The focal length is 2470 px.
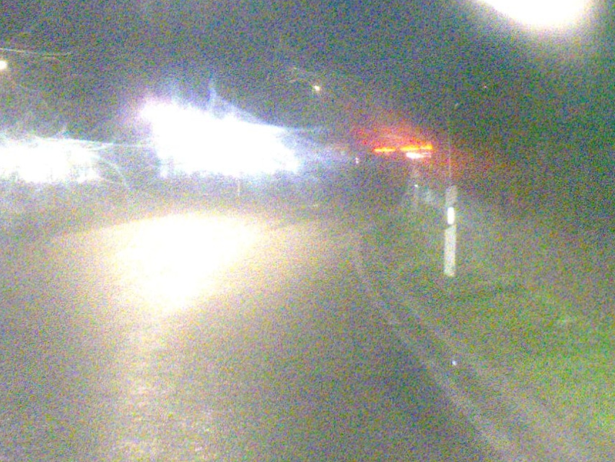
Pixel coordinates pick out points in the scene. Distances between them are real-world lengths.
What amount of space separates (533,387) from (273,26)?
177 ft

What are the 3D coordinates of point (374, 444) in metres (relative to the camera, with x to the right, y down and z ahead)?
(0.36, 1.13, 13.30)

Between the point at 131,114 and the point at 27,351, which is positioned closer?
the point at 27,351

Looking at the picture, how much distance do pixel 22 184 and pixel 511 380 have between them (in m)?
52.6

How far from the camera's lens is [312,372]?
18083mm

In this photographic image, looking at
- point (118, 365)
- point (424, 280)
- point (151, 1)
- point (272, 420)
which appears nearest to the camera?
point (272, 420)

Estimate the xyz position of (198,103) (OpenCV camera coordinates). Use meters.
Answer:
(-3.04, -3.53, 68.92)

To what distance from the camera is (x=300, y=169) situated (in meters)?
69.1

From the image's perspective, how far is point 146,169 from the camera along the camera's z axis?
226 feet

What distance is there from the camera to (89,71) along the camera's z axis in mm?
68726

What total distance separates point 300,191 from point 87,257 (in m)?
6.19

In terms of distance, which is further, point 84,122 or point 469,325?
point 84,122

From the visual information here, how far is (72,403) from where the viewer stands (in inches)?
592

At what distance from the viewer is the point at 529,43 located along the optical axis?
22.8 m

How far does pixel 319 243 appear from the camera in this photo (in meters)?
69.0

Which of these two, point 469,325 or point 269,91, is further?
point 269,91

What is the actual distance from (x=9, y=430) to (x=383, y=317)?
403 inches

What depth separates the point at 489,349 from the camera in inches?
745

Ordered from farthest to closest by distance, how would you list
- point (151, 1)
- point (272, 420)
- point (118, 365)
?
1. point (151, 1)
2. point (118, 365)
3. point (272, 420)

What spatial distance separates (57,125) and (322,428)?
180 feet

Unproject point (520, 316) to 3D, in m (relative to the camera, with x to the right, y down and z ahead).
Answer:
(1.76, 0.70, 20.45)

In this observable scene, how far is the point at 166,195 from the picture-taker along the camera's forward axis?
68965 millimetres

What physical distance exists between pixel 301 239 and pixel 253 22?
6.18 m
